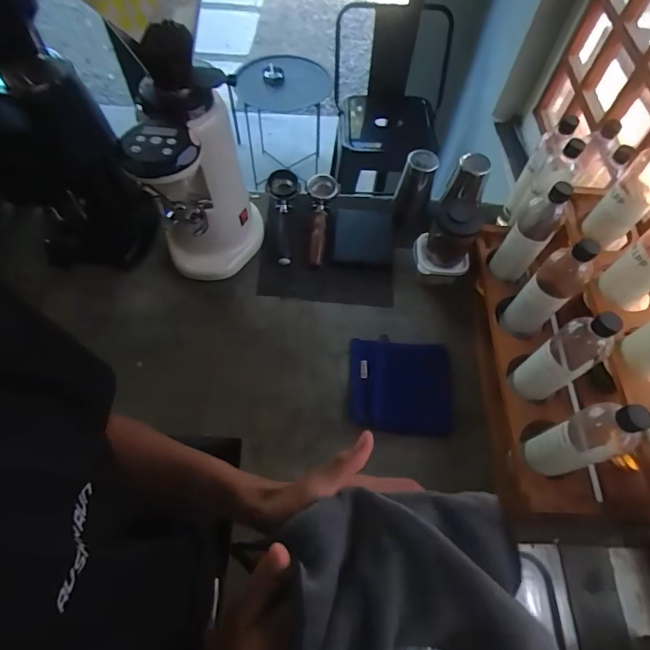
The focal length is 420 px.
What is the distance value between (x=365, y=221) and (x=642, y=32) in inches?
25.15

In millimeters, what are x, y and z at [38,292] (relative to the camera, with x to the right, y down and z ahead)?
(-537, -61, 792)

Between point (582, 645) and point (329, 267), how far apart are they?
2.574ft

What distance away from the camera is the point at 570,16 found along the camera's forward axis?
3.364ft

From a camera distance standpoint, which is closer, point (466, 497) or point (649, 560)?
point (466, 497)

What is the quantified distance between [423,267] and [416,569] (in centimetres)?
66.6

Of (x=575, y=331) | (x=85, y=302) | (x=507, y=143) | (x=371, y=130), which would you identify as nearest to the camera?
(x=575, y=331)

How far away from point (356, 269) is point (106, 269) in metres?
0.530

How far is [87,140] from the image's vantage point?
703mm

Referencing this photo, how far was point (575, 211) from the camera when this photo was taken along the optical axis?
0.766m

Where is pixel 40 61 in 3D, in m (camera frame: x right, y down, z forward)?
(-0.435, -0.403, 0.644)

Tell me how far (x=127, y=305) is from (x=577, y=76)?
1.150m

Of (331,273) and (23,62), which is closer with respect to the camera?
(23,62)

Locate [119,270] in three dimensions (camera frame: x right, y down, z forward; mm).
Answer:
(-438, -116, 900)

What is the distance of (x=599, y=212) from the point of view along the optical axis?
0.696m

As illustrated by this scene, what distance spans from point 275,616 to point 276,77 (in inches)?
85.42

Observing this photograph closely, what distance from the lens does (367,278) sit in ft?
2.986

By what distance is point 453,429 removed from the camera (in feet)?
2.467

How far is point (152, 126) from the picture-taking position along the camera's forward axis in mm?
619

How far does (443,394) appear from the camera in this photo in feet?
2.558

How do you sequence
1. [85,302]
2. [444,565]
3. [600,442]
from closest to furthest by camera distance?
[444,565]
[600,442]
[85,302]

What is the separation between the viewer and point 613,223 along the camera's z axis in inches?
27.01

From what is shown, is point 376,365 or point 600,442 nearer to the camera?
point 600,442
